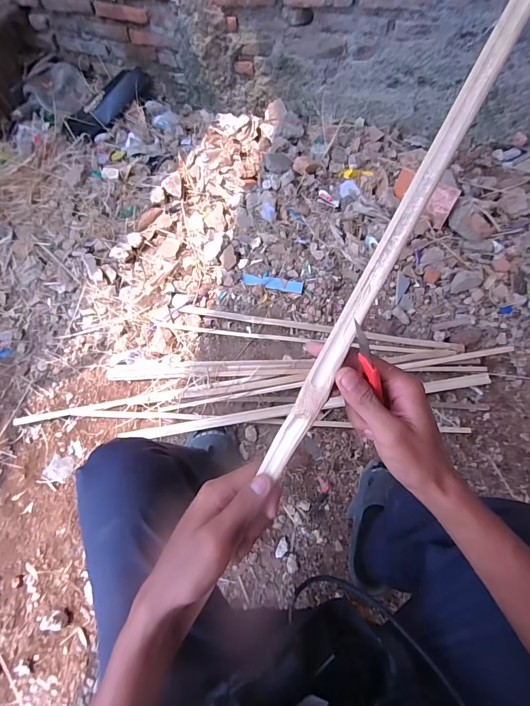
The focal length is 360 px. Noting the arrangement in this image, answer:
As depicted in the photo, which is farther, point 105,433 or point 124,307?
point 124,307

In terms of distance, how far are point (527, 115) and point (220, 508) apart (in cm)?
158.2

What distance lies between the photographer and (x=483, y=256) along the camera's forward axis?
3.583 ft

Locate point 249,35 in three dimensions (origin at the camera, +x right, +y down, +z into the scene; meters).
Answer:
(-0.051, -1.068, 1.212)

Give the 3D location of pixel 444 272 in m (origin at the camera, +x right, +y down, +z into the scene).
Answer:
(0.551, -0.246, 1.099)

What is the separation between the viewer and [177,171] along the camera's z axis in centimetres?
128.1

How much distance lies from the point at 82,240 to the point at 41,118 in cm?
67.2

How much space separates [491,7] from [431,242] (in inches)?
25.44

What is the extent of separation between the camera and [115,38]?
4.439ft

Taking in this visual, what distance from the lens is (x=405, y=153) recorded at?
1.29 metres

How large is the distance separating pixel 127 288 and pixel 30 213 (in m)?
0.51

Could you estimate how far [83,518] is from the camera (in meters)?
0.40

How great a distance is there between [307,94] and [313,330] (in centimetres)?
91.0

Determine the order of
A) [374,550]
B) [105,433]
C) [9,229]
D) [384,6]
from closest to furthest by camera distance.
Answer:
[374,550], [105,433], [384,6], [9,229]

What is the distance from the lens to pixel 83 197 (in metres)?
1.27

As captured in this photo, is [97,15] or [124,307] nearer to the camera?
[124,307]

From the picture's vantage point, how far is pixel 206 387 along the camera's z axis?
3.199ft

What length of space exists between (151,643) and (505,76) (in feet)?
5.48

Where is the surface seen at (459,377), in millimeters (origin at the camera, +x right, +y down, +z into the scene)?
(538, 67, 985)

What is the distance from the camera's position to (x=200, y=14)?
1.19m

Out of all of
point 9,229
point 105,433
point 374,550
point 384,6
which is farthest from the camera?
point 9,229

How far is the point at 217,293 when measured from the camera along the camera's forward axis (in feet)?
3.66

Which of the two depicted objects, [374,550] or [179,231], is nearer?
[374,550]
